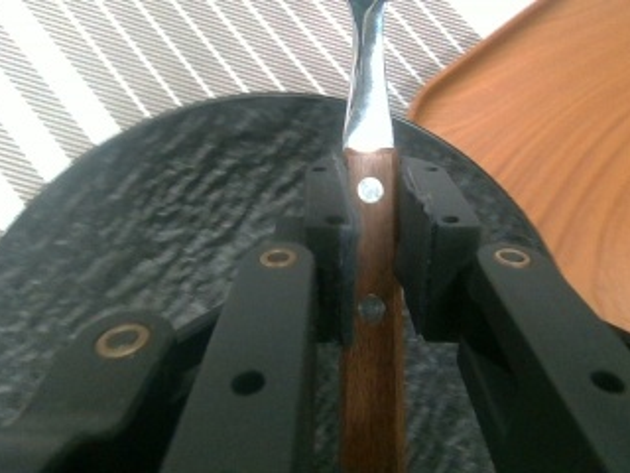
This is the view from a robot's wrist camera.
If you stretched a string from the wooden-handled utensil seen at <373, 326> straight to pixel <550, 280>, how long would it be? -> 4.0 cm
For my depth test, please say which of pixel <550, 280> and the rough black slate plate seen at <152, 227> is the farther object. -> the rough black slate plate seen at <152, 227>
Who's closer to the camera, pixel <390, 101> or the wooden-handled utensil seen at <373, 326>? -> the wooden-handled utensil seen at <373, 326>
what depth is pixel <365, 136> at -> 10.3 cm
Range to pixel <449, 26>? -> 18.9 cm
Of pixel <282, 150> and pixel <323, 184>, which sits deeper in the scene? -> pixel <282, 150>
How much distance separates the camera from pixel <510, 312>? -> 6.4 cm
